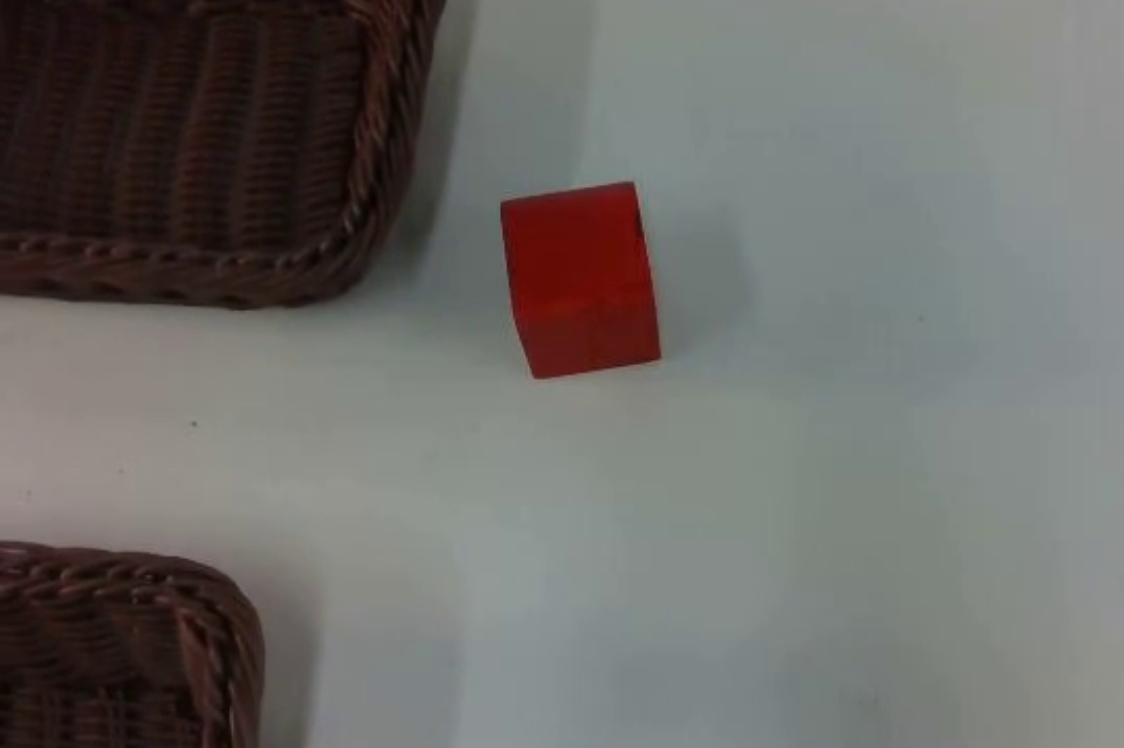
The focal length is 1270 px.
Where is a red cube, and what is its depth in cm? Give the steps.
Pixel: (580, 278)
Endpoints: (566, 192), (594, 369)
Apparent size = √((594 − 566)² + (369 − 192)²) = 179 px
Actual size ≈ 6.5 cm
Distance from the camera = focal length × actual size / apparent size = 1270 × 6.5 / 179 = 46.1 cm
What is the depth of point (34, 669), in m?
0.43
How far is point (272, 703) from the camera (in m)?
0.44
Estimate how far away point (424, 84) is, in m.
0.46
